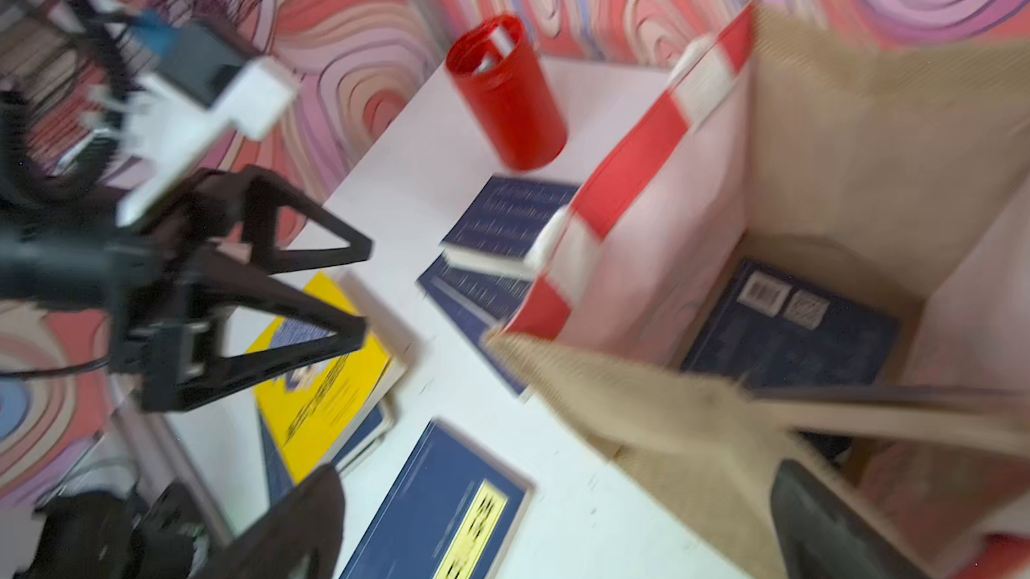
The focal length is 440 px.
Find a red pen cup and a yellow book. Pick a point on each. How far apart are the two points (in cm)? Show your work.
Red pen cup: pixel (514, 105), depth ≈ 53.6 cm
Yellow book: pixel (313, 403), depth ≈ 47.8 cm
Gap across the image ≈ 38.1 cm
Depth gap = 53.6 − 47.8 = 5.8 cm
Total distance = √(gap across the image² + depth gap²) = √(38.1² + 5.8²) = 38.5 cm
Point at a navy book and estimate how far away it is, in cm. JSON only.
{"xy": [479, 299], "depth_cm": 50.0}
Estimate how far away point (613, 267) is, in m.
0.280
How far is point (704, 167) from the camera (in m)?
0.298
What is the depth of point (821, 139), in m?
0.292
